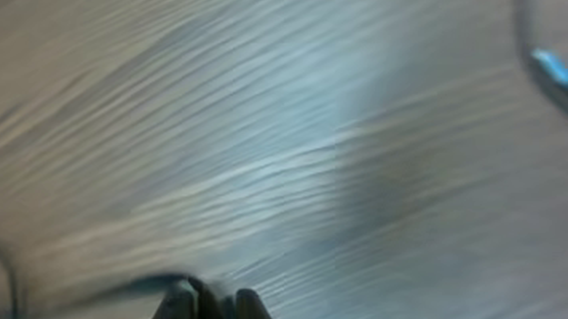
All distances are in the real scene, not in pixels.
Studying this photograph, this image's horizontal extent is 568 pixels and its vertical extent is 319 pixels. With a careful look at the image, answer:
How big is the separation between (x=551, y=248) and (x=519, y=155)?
6.8cm

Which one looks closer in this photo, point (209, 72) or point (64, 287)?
point (209, 72)

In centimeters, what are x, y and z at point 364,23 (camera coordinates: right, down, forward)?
(5.8, -10.1, 38.3)

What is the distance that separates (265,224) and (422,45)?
17.6 cm

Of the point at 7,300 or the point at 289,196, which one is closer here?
the point at 289,196

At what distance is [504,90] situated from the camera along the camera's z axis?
1.243 feet

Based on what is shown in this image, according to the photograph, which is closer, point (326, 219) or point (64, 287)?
point (326, 219)

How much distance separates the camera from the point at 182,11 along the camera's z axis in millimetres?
395

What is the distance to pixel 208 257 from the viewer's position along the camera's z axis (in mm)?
411

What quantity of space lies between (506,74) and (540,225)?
0.357 feet

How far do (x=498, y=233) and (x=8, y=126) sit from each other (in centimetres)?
39.5

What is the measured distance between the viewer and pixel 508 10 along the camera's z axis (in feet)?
1.225

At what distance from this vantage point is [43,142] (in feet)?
1.366

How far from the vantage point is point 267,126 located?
397 mm

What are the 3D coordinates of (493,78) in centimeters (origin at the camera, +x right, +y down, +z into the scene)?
(14.7, -5.8, 37.9)

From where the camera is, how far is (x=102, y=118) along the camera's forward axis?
409mm

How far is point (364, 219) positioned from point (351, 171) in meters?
0.037

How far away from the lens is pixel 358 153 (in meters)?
0.393

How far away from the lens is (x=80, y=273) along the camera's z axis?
424 mm

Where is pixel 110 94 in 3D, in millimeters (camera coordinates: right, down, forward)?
(-141, -52, 407)

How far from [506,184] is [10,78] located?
398 mm
